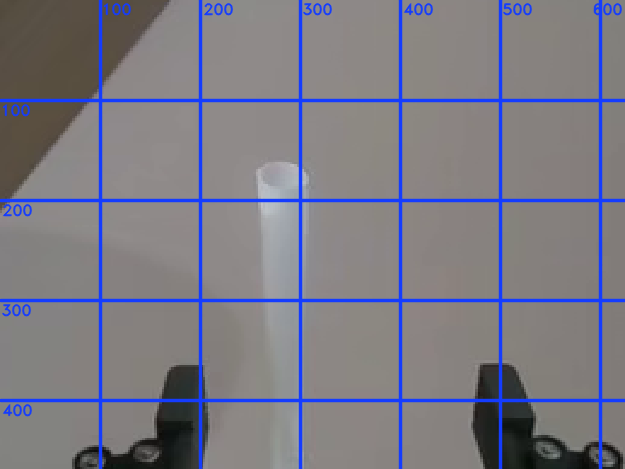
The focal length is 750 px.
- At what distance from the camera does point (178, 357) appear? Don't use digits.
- sixty-six centimetres
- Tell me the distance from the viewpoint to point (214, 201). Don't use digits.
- sixty-seven centimetres
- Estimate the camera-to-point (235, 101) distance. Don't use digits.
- sixty-eight centimetres
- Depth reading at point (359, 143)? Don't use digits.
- sixty-seven centimetres
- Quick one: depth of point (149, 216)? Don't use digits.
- sixty-seven centimetres
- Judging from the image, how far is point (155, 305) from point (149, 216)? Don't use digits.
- eight centimetres
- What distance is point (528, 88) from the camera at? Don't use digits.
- sixty-seven centimetres
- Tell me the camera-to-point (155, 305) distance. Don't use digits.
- sixty-seven centimetres
